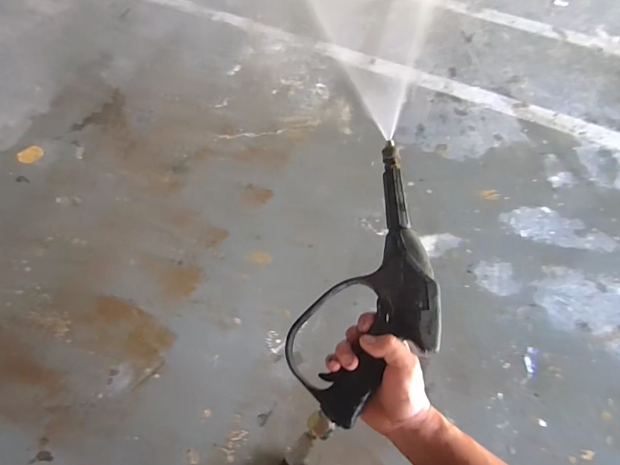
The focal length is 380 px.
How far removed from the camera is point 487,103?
2.430 meters

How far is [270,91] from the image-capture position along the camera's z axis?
7.575 ft

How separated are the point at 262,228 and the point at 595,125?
196.5cm

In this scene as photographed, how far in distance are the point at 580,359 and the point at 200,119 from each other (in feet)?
6.841

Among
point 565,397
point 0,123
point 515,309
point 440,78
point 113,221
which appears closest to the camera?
point 565,397

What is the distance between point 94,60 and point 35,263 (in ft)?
4.459

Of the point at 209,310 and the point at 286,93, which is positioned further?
the point at 286,93

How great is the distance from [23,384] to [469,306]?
182.4 cm

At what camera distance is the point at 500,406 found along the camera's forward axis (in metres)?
1.449

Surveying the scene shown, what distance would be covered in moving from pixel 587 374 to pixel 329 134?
5.160ft

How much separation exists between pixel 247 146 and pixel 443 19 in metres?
1.545

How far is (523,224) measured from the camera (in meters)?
1.931

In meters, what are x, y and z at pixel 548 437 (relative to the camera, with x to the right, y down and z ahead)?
(0.838, 0.721, 1.397)

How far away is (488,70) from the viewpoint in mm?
2551

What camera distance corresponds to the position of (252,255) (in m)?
1.696

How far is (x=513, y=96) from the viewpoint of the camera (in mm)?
2455

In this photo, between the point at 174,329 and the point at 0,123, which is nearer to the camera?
the point at 174,329

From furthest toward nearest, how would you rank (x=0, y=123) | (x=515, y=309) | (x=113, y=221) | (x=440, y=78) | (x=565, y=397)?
(x=440, y=78)
(x=0, y=123)
(x=113, y=221)
(x=515, y=309)
(x=565, y=397)

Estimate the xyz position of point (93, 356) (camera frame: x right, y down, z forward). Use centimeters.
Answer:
(-86.2, 49.1, 149.0)

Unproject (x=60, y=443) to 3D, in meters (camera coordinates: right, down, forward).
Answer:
(-0.903, 0.763, 1.350)

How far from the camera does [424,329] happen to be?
425mm

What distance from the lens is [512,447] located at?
1.392 m

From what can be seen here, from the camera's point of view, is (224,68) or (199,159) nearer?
(199,159)
